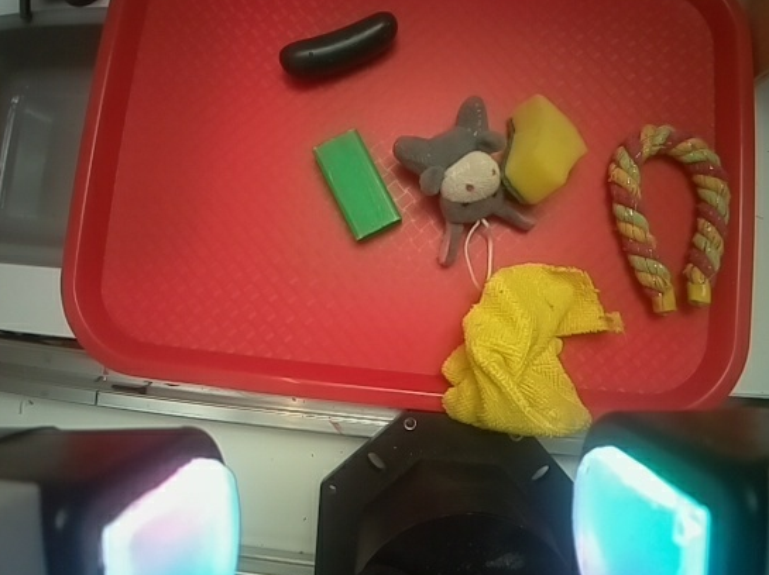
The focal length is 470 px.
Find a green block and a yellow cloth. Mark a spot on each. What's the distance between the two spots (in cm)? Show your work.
Green block: at (357, 185), depth ≈ 26.9 cm
Yellow cloth: at (518, 353), depth ≈ 22.6 cm
Gap across the image ≈ 12.2 cm
Depth gap = 26.9 - 22.6 = 4.3 cm
Distance = √(gap across the image² + depth gap²) = √(12.2² + 4.3²) = 12.9 cm
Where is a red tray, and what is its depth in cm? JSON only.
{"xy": [216, 320], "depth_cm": 28.4}
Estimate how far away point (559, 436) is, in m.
0.216
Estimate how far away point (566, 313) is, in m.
0.261
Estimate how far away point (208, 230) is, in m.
0.288
